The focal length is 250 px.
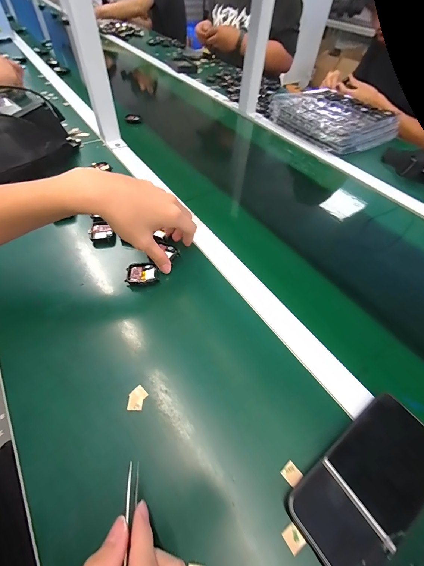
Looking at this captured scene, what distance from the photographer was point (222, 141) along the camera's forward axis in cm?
140.1

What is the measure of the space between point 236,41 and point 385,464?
1.504m

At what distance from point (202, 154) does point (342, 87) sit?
873 millimetres

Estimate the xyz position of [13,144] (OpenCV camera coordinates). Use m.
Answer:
(-0.375, -0.260, 0.481)

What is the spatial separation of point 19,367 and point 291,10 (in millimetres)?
1445

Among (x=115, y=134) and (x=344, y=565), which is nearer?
(x=344, y=565)

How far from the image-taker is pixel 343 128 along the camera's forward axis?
648 mm

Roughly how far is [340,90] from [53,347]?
1117 millimetres

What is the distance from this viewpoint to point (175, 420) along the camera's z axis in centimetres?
26.9

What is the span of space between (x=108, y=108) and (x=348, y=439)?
74.4 cm

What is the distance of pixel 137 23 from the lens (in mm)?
1521

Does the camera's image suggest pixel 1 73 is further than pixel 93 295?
Yes

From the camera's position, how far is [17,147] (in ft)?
1.577

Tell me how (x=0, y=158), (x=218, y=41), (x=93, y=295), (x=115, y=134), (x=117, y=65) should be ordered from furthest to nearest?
1. (x=117, y=65)
2. (x=218, y=41)
3. (x=115, y=134)
4. (x=0, y=158)
5. (x=93, y=295)

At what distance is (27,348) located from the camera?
311 mm

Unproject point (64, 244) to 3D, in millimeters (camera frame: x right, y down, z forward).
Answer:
(-240, -62, 415)

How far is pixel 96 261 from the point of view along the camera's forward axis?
1.300 feet

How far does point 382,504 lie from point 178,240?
1.283 feet

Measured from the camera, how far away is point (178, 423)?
0.267 meters

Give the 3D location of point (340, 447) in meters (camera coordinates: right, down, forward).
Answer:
(0.126, 0.161, 0.250)

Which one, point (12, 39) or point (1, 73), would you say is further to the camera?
point (12, 39)

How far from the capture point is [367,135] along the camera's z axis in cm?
67.5

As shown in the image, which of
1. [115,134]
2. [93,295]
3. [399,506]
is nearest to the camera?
[399,506]
